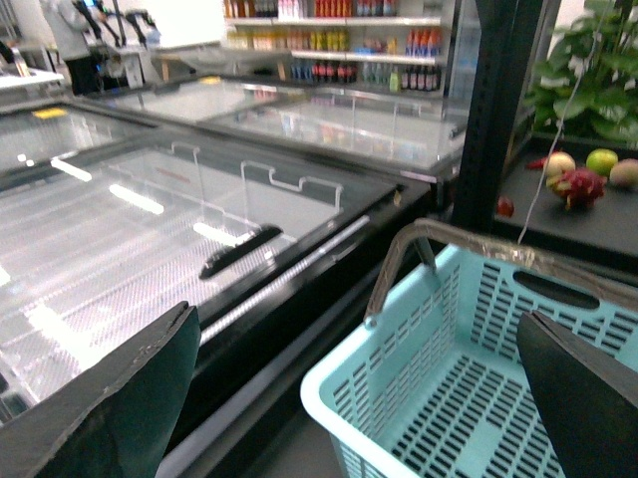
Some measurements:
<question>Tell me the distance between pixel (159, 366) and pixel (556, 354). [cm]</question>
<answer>8.4cm.</answer>
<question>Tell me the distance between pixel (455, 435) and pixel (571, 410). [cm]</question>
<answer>52.4cm.</answer>
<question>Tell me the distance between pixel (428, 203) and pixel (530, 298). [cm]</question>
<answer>36.9cm.</answer>
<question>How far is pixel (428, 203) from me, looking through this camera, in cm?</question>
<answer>88.6cm.</answer>
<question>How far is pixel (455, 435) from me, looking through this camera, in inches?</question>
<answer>21.0in.</answer>
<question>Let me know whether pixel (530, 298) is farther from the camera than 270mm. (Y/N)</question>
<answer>Y.</answer>
